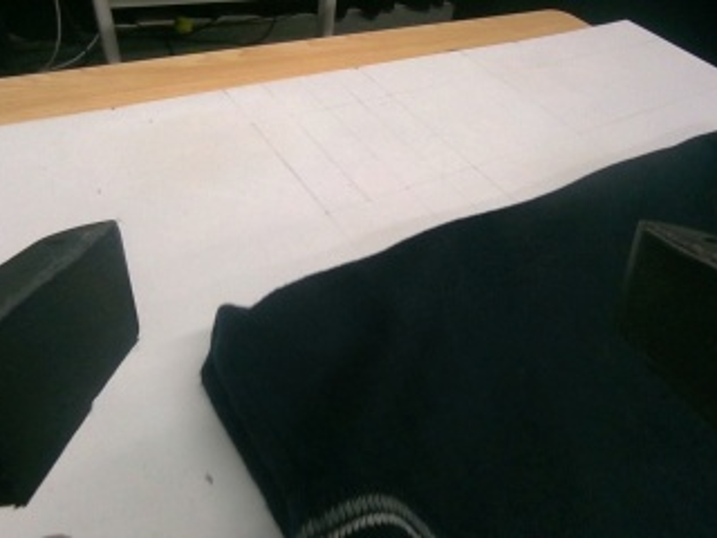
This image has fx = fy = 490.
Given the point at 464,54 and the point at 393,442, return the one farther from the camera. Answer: the point at 464,54
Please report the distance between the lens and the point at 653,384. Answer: 9.2 inches
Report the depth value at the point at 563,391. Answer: 8.7 inches
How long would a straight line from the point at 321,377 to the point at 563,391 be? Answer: 4.5 inches
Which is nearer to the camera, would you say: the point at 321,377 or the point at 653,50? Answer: the point at 321,377
